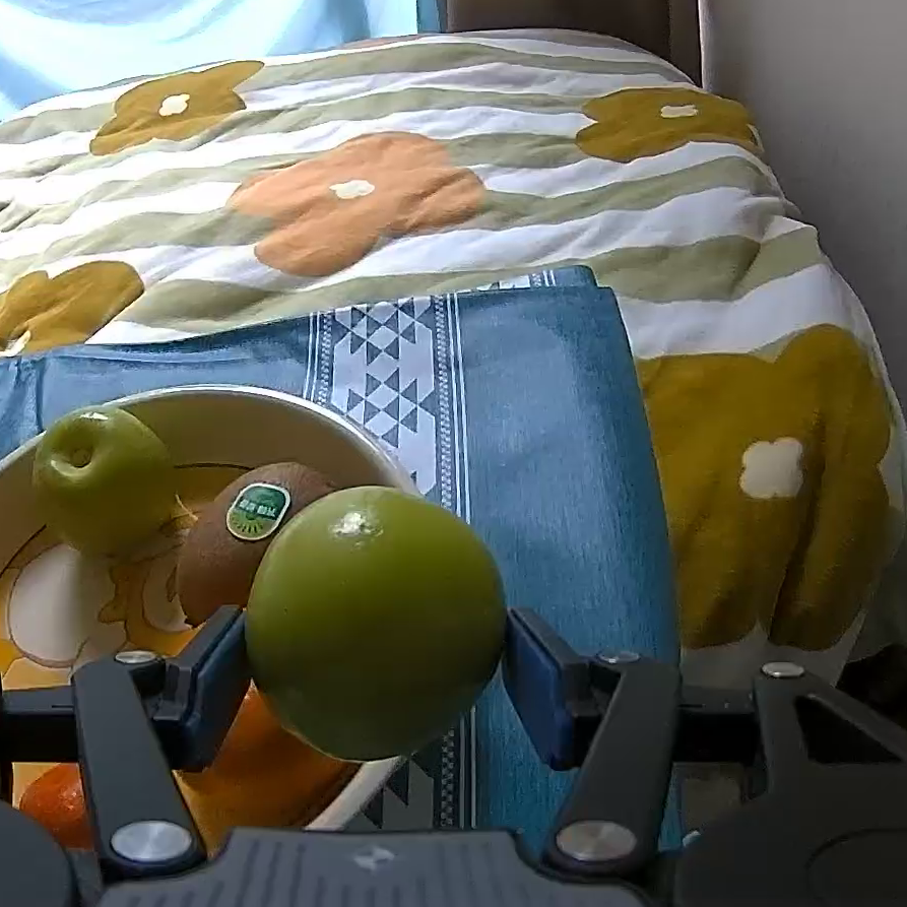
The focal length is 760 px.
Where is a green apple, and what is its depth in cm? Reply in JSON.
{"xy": [374, 604], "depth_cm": 12.0}
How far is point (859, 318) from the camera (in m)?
0.556
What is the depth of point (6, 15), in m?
1.335
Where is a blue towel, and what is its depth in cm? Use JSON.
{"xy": [504, 398], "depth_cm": 30.8}
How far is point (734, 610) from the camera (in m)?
0.454
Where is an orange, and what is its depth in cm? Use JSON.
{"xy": [53, 801], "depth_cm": 17.9}
